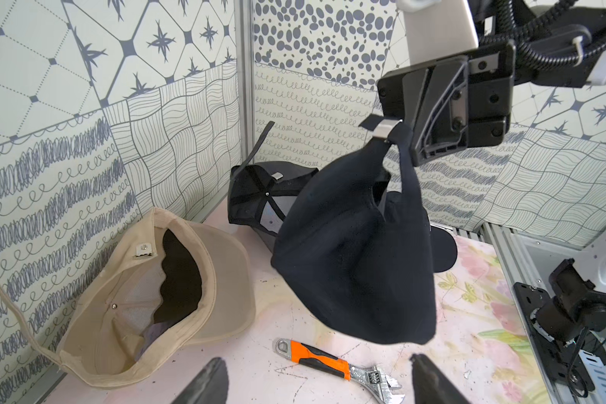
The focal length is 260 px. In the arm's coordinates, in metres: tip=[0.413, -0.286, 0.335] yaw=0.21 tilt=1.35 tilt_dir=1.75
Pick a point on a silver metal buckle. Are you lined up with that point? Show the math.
Silver metal buckle: pixel (384, 127)
Going straight down, the gripper lands: below the picture
Gap right in the picture: about 0.043 m
Gap up in the picture: about 0.139 m
Picture right, in the arm's axes = (cos(yaw), sin(yaw)) = (cos(0.21), sin(0.21)) = (0.978, 0.208)
Picture up, in the arm's axes = (-sin(yaw), cos(yaw)) = (-0.208, 0.978)
Move = gap right * picture right + gap up * picture up = 0.043 * (0.978, 0.208) + 0.139 * (-0.208, 0.978) = (0.013, 0.145) m
Goal = tip + move = (0.413, -0.286) + (0.013, 0.145) = (0.426, -0.141) m
Length of the move = sqrt(0.013^2 + 0.145^2) = 0.146 m
Lined up (within 0.02 m)? 0.146 >= 0.02, so no
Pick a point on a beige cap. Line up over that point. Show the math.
Beige cap: pixel (180, 278)
Going straight down, the gripper lands: below the picture
Gap right in the picture: about -0.210 m
Gap up in the picture: about 0.244 m
Picture right, in the arm's axes = (cos(yaw), sin(yaw)) = (cos(0.21), sin(0.21)) = (0.978, 0.208)
Picture up, in the arm's axes = (-sin(yaw), cos(yaw)) = (-0.208, 0.978)
Move = gap right * picture right + gap up * picture up = -0.210 * (0.978, 0.208) + 0.244 * (-0.208, 0.978) = (-0.256, 0.195) m
Goal = tip + move = (0.413, -0.286) + (-0.256, 0.195) = (0.157, -0.091) m
Length of the move = sqrt((-0.256)^2 + 0.195^2) = 0.322 m
Lined up to begin with (within 0.02 m)? 0.322 >= 0.02, so no
